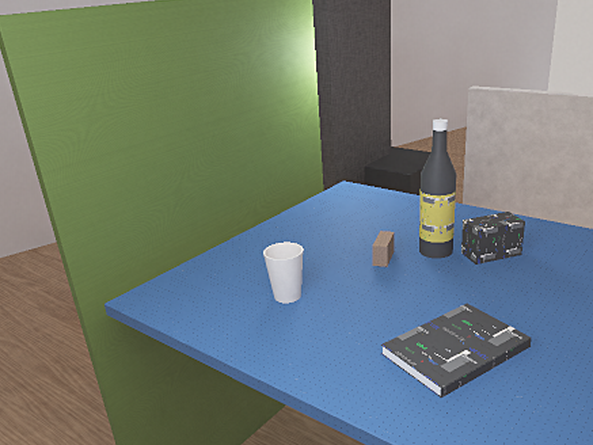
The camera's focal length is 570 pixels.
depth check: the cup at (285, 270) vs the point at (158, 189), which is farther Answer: point at (158, 189)
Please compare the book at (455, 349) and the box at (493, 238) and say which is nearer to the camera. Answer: book
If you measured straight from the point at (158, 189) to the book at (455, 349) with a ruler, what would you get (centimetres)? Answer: 78.6
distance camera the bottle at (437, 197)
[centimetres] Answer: 120.8
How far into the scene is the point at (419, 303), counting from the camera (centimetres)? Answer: 109.9
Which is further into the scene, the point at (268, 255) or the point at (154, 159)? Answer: point at (154, 159)
